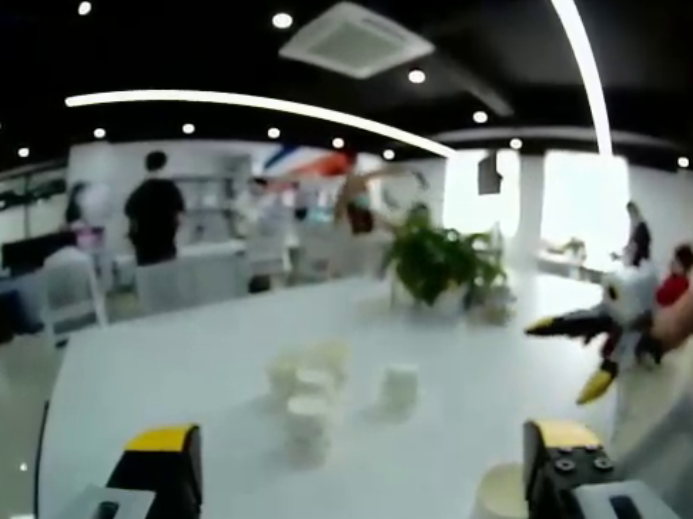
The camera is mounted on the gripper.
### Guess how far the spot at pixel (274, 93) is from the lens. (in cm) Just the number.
384.1

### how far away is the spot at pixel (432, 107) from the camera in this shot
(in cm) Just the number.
438.5

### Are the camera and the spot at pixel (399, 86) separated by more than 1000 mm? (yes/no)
Yes.

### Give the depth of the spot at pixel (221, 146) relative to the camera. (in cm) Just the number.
477.7

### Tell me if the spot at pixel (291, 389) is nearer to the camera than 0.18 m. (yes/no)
No.

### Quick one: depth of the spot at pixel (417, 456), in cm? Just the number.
34.2

